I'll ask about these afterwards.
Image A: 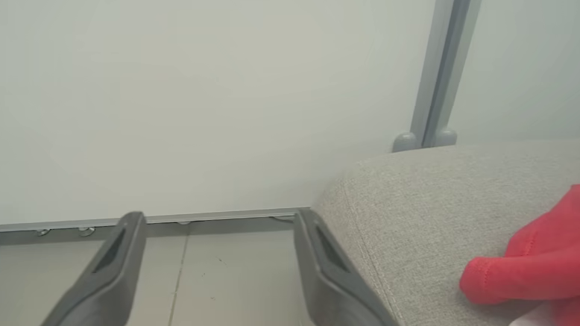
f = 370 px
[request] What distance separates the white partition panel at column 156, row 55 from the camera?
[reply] roughly 61.1 centimeters
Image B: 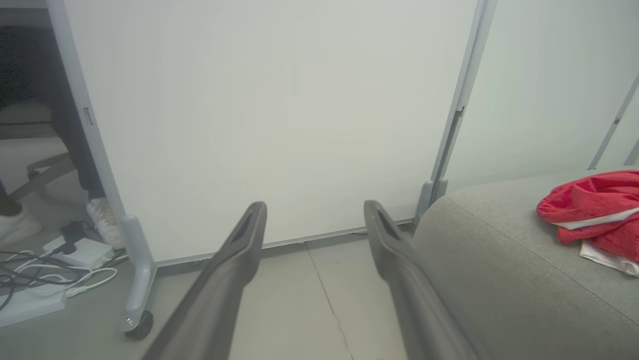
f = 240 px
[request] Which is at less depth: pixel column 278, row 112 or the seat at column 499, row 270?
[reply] the seat at column 499, row 270
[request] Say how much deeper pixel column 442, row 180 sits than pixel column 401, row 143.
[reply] roughly 14.5 centimeters
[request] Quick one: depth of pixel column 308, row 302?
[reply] roughly 70.2 centimeters
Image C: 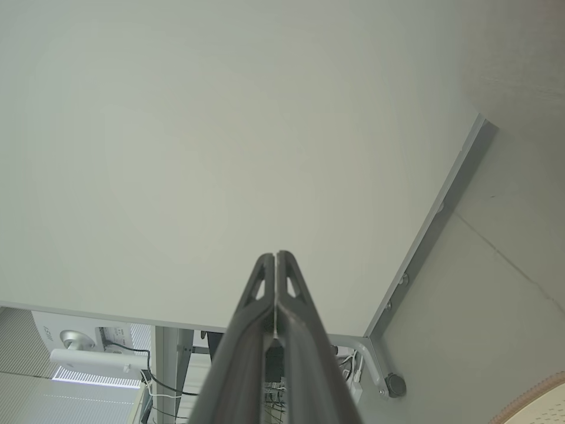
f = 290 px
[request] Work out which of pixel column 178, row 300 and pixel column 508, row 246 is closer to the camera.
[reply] pixel column 508, row 246
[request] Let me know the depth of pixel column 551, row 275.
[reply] roughly 50.1 centimeters
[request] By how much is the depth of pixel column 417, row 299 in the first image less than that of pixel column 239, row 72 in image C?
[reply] 29.3 centimeters
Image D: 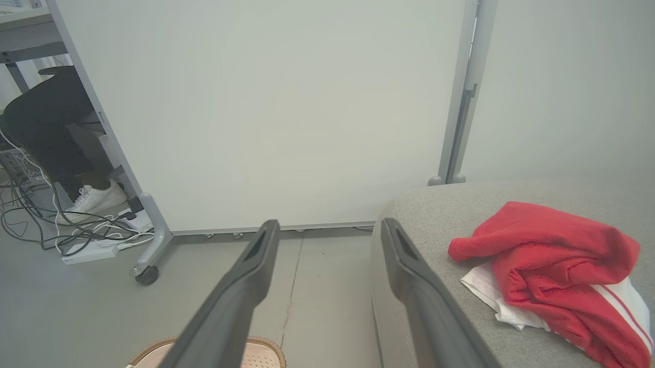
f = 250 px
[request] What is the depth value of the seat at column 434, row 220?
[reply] roughly 41.8 centimeters
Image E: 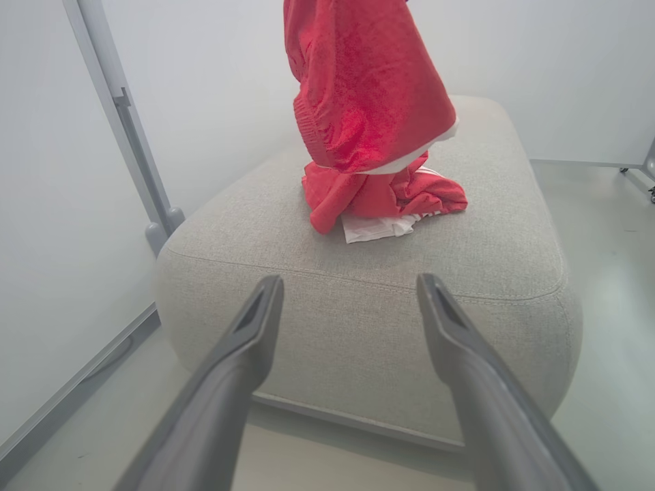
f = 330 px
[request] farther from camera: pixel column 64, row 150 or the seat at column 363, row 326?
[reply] pixel column 64, row 150
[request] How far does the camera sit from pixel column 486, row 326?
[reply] roughly 32.2 centimeters
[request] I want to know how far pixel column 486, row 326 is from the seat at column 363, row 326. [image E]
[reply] roughly 12.9 centimeters
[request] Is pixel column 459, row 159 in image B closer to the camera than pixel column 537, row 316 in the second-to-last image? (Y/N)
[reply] N
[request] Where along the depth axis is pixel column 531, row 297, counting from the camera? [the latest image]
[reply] roughly 32.0 centimeters
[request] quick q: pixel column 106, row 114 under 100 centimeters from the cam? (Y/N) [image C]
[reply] Y
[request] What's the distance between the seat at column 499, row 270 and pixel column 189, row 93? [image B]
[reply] roughly 73.2 centimeters
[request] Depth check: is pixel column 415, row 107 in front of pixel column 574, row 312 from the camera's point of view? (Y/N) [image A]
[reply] N
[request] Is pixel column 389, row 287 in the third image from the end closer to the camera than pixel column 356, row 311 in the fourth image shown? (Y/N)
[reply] N
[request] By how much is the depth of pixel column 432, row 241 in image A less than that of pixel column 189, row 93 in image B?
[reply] 20.5 centimeters
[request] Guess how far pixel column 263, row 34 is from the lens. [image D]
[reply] roughly 59.8 centimeters
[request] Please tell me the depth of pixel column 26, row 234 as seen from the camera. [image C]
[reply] roughly 68.8 centimeters
